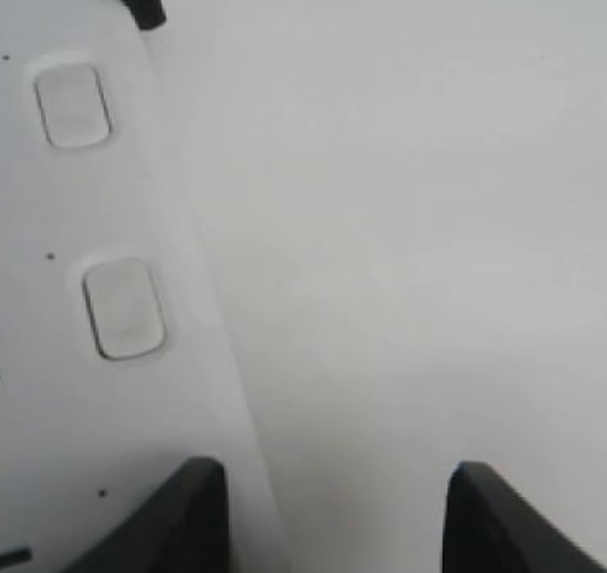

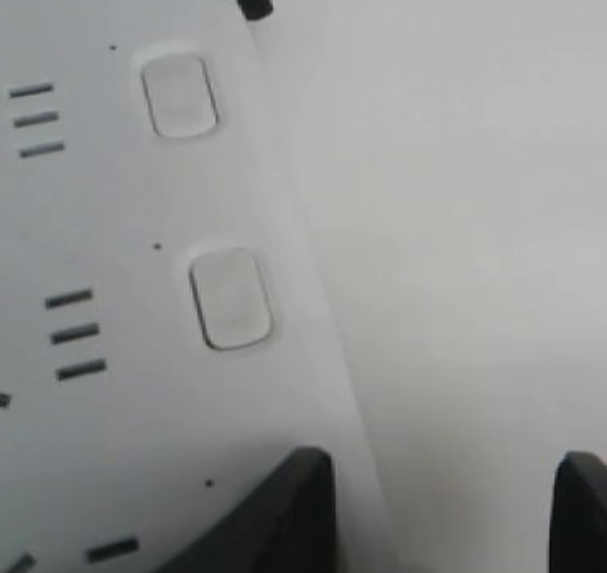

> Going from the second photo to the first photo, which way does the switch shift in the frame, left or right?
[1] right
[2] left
[2]
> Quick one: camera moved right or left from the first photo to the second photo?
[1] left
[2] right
[1]
